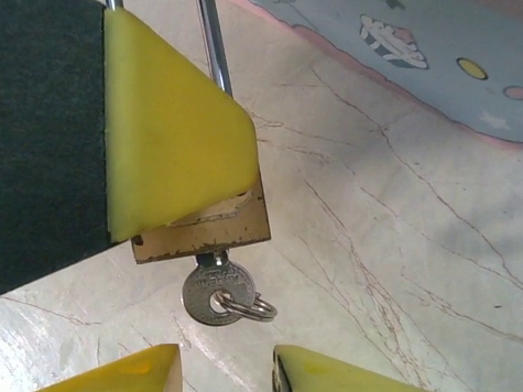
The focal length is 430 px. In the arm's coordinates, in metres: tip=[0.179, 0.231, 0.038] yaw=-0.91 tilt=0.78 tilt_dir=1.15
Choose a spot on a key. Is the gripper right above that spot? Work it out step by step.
Key: at (214, 289)
Spot straight below the gripper: (271, 351)
Gap right in the image ≈ -0.001 m
Gap up in the image ≈ 0.016 m
Image right, in the arm's axes = (cos(yaw), sin(yaw)) = (cos(-0.91), sin(-0.91)) = (0.614, -0.790)
Image up, in the arm's axes = (-sin(yaw), cos(yaw)) = (0.790, 0.614)
Move = gap right × image right + gap up × image up = -0.001 × (0.614, -0.790) + 0.016 × (0.790, 0.614) = (0.012, 0.011) m
New position = tip + move = (0.179, 0.231) + (0.012, 0.011) = (0.191, 0.242) m
Length of the move = √(0.012² + 0.011²) = 0.016 m
Lined up (within 0.02 m)? 0.016 < 0.02, so yes
